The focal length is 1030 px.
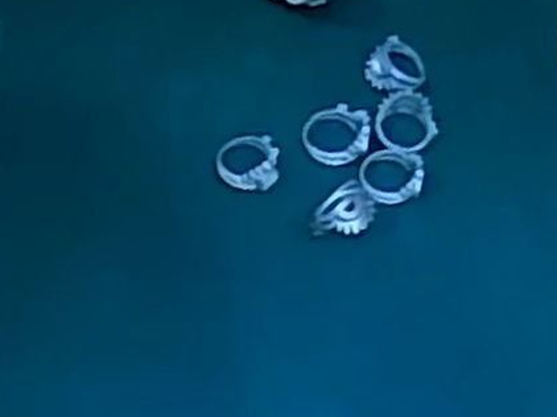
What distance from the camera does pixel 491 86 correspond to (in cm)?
38.2

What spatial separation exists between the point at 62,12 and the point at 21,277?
0.111 meters

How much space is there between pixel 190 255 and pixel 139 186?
0.104 feet

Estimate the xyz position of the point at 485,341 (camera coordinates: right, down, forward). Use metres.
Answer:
(0.067, 0.043, 0.331)

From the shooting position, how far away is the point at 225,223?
0.349 metres

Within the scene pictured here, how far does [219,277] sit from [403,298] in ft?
0.200

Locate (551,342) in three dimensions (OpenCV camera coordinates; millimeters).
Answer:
(89, 44, 333)

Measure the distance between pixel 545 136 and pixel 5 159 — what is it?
0.192 metres

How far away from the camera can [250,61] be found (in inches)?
14.95

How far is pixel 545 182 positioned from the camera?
0.364m

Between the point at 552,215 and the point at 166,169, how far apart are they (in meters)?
0.135

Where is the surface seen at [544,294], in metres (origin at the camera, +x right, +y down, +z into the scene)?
(0.089, 0.029, 0.342)

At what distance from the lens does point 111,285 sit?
0.337 meters

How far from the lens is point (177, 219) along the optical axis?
1.146 feet

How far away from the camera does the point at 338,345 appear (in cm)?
32.8

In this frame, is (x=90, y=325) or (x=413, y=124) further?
(x=413, y=124)

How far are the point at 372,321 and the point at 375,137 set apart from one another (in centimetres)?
6.8

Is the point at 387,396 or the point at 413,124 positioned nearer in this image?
the point at 387,396

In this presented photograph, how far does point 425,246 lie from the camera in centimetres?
34.9

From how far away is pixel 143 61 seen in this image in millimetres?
381

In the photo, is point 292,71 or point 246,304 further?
point 292,71
